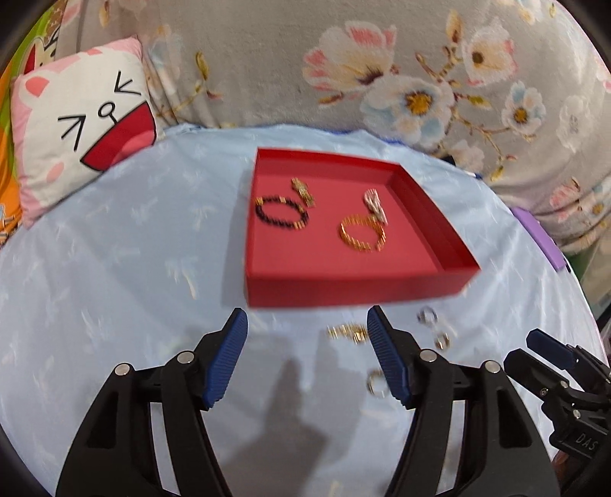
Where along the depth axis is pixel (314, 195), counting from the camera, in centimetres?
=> That's 33.3 centimetres.
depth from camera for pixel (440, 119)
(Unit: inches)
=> Roughly 16.8 inches.
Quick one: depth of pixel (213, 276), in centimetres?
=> 21.0 centimetres.
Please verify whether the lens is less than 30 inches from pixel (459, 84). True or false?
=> true
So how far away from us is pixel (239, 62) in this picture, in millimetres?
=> Roughly 354 millimetres from the viewpoint.
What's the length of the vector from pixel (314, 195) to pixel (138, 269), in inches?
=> I get 9.8 inches.
